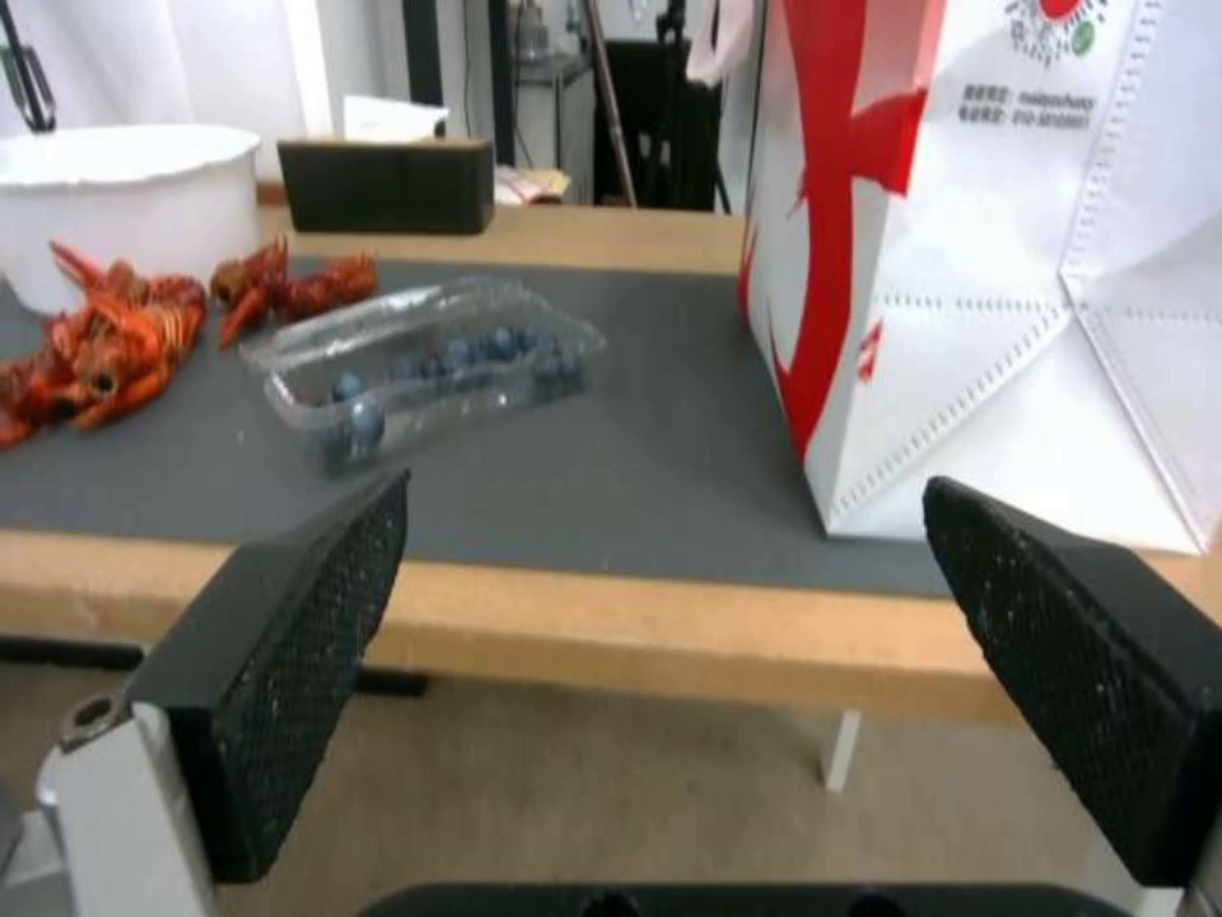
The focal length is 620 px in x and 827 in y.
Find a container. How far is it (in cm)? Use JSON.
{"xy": [421, 386], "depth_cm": 38.2}
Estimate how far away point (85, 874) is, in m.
0.057
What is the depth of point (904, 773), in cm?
115.1
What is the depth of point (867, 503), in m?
0.307
